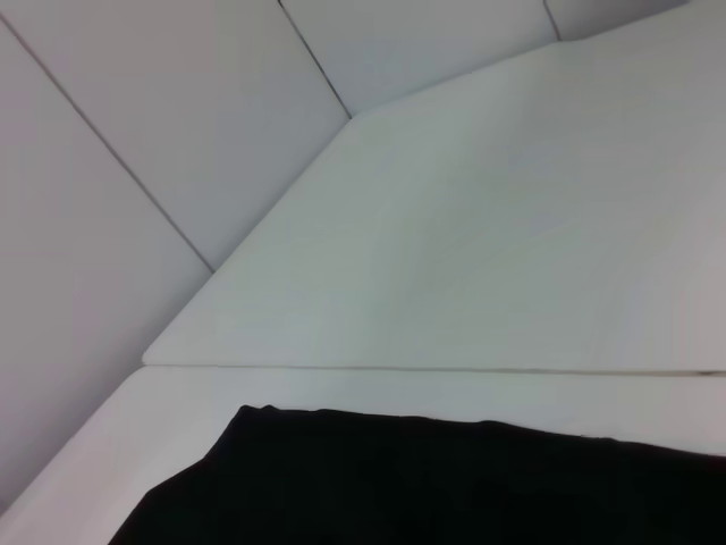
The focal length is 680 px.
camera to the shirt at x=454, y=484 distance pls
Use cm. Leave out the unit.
43.2
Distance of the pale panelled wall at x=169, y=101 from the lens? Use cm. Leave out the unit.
97.4
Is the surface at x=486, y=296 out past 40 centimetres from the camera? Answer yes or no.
Yes
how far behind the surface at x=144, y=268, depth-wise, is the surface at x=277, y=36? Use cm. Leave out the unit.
16.1
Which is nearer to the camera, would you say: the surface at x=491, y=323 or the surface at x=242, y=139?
surface at x=491, y=323
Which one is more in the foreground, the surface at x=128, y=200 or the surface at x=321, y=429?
surface at x=321, y=429
